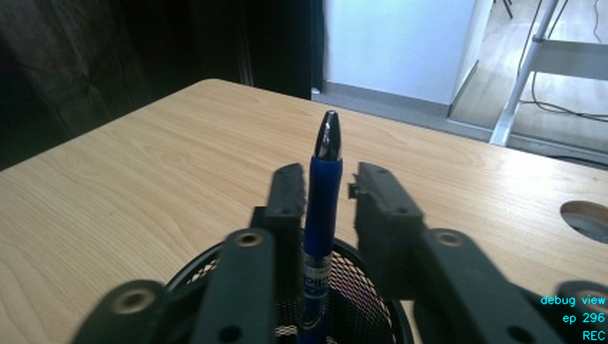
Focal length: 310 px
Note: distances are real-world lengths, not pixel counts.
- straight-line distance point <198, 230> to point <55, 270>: 11.1cm.
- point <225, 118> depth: 43.3cm.
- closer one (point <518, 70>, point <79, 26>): Point <79, 26>.
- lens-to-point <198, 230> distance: 26.9cm.
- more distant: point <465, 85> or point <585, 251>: Point <465, 85>.
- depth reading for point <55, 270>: 24.3cm.
